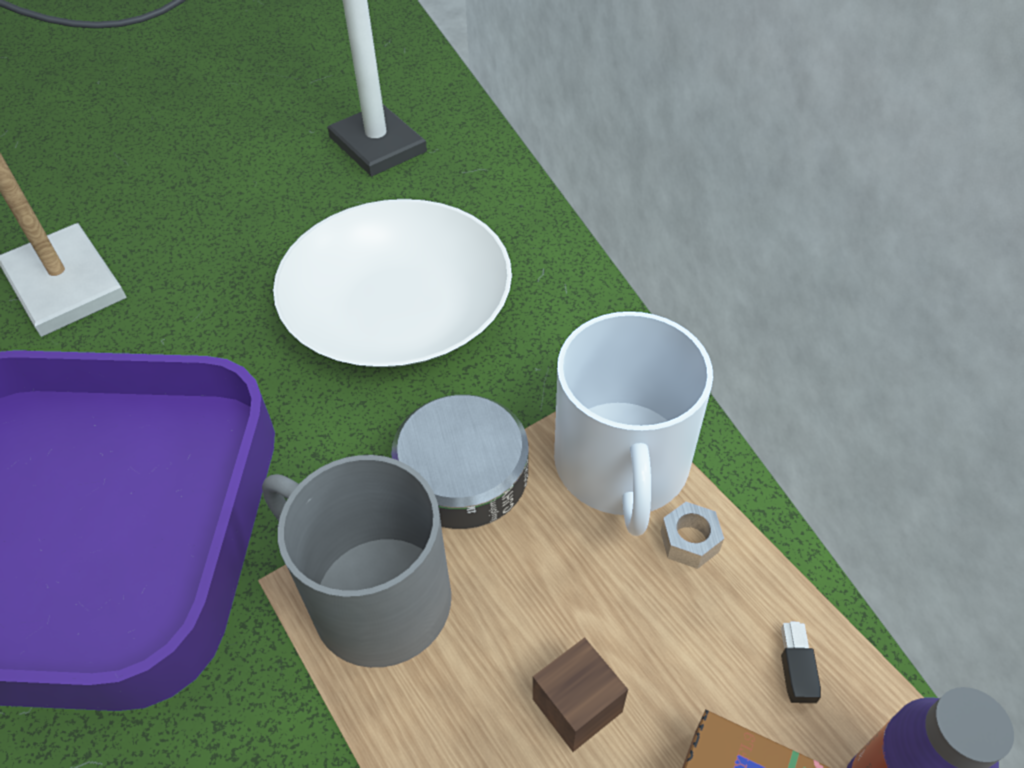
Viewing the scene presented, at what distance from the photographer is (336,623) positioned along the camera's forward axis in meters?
0.447

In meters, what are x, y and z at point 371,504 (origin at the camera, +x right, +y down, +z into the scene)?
(-0.081, 0.069, 0.502)

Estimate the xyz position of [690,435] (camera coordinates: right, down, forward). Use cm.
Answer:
(10.3, 3.0, 50.3)

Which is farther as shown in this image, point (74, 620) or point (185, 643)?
point (74, 620)

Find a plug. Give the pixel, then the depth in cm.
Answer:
(799,665), 47.4 cm

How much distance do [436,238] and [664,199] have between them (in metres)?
0.704

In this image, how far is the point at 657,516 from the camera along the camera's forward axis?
0.546 metres

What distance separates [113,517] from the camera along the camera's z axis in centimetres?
55.0

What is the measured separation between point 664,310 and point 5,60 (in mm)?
964

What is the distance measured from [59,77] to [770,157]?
775 millimetres

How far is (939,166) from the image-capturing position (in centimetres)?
80.1

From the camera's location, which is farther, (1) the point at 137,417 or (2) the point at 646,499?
(1) the point at 137,417

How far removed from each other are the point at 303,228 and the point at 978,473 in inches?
27.47

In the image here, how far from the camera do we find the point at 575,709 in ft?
1.437

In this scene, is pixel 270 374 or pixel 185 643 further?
pixel 270 374

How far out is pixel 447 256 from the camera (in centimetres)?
68.6

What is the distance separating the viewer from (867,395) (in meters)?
1.010

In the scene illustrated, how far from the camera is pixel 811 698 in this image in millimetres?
466

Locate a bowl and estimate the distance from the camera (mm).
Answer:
[392,283], 676 mm
